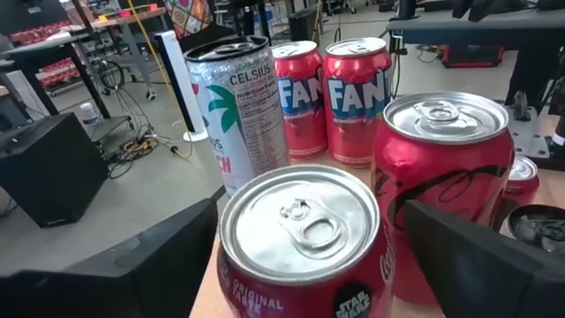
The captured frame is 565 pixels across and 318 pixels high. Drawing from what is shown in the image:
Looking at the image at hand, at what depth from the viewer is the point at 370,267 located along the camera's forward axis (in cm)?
8.5

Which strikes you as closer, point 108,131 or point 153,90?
point 108,131

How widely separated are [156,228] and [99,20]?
4.019 meters

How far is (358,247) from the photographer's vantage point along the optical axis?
8.4 centimetres

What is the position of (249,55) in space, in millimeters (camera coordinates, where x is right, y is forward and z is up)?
(-21, 169, 63)

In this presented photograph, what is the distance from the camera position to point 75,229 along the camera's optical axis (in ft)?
6.103

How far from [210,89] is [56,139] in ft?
7.328

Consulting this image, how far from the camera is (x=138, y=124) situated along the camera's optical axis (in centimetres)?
301.7

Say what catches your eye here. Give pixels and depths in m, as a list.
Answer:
- Coca-Cola can (300, 247): 0.087 m

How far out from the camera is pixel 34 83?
2408mm

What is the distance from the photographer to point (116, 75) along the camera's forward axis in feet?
11.288

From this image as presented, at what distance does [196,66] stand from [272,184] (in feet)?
0.328

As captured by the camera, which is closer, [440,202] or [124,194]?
[440,202]

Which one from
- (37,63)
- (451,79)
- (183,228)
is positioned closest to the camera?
(183,228)

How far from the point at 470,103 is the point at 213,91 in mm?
141

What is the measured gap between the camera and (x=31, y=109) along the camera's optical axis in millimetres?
2519

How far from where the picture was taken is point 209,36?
17.244 ft

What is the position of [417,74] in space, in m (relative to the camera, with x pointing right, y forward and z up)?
(1.418, 3.053, 0.934)
